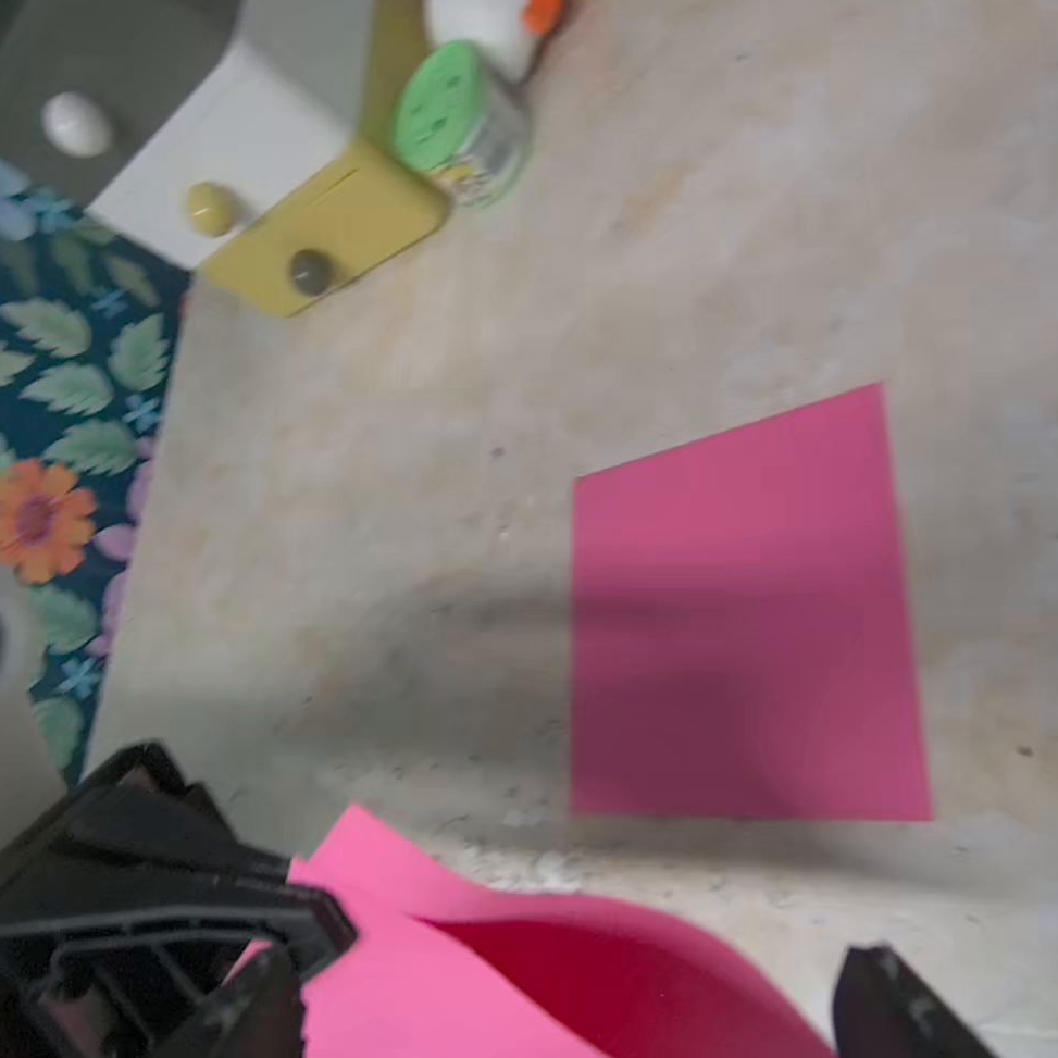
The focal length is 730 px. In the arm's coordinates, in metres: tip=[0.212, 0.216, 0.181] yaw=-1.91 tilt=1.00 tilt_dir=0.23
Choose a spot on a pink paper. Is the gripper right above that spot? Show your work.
Pink paper: pixel (745, 658)
Where the gripper would land: (923, 902)
Error right in the picture: about -0.051 m
Error up in the picture: about 0.078 m
Picture right, in the arm's axes = (cos(yaw), sin(yaw)) = (cos(-1.91), sin(-1.91)) = (-0.333, -0.943)
Picture up, in the arm's axes = (-sin(yaw), cos(yaw)) = (0.943, -0.333)
Move = error right * picture right + error up * picture up = -0.051 * (-0.333, -0.943) + 0.078 * (0.943, -0.333) = (0.091, 0.022) m
Goal = tip + move = (0.212, 0.216) + (0.091, 0.022) = (0.303, 0.238) m
Distance to move = sqrt(0.091^2 + 0.022^2) = 0.094 m
Lined up (within 0.02 m)? 0.094 >= 0.02, so no
